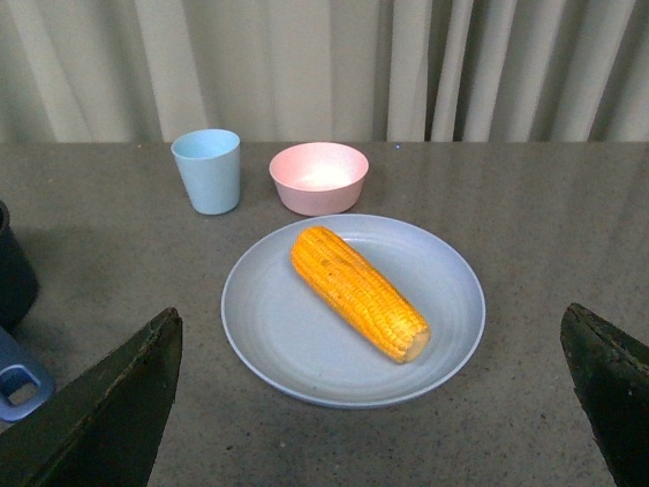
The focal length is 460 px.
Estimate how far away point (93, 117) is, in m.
0.702
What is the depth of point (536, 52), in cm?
63.8
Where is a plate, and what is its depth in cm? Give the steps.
Position in the image: (276, 331)
Opposite edges: (221, 311), (487, 311)
Apparent size = 487 - 221 = 266 px
True size ≈ 21.6 cm
Distance from the camera = focal length * true size / apparent size = 460 * 21.6 / 266 = 37.4 cm
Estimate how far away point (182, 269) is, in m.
0.466
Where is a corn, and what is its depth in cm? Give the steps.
Position in the image: (357, 292)
Opposite edges: (340, 315), (379, 273)
Apparent size = sqrt((379 - 340)^2 + (315 - 273)^2) = 57 px
True size ≈ 4.7 cm
Distance from the camera = focal length * true size / apparent size = 460 * 4.7 / 57 = 37.9 cm
